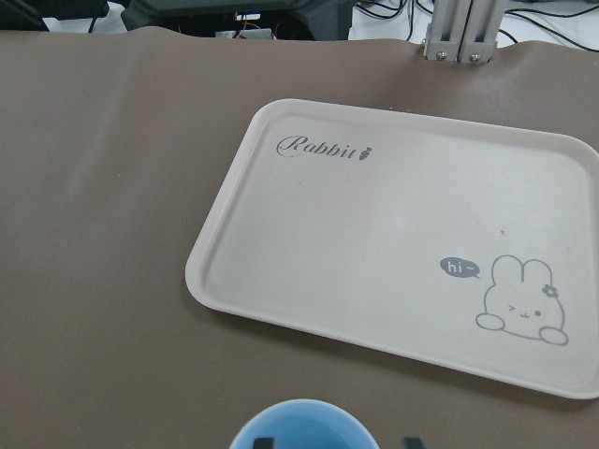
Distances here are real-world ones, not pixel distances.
Please compute the straight-line distance between pixel (234,300) and pixel (368,364). Roughly is fine. 11 centimeters
Need depth of pixel (564,231) from the camera. Roughly is fine. 34 centimeters
I need to know which is nearer the camera, pixel (58,66) or pixel (506,382). Pixel (506,382)
Of pixel (368,364) and pixel (132,283), which has the smaller depth? Pixel (368,364)
What's the camera's distance to pixel (234,300)? Roughly is fine. 33 centimeters
Can you measure pixel (506,382) to pixel (564,231)? Roughly is fine. 13 centimeters
